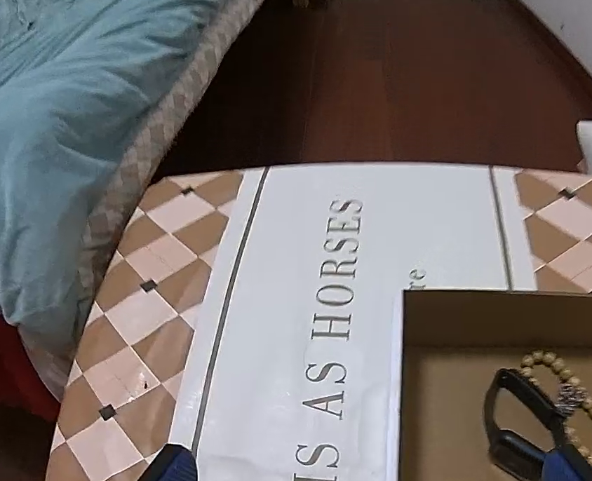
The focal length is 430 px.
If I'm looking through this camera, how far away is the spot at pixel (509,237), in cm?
It's about 34 centimetres away.
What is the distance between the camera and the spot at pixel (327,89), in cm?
Depth: 140 centimetres.
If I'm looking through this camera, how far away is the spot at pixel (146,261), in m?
I'd estimate 0.40 metres.
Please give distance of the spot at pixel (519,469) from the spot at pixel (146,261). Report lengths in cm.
About 36 centimetres, straight-line.
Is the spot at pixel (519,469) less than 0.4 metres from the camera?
Yep
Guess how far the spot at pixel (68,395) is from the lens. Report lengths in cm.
Estimated at 32 centimetres.
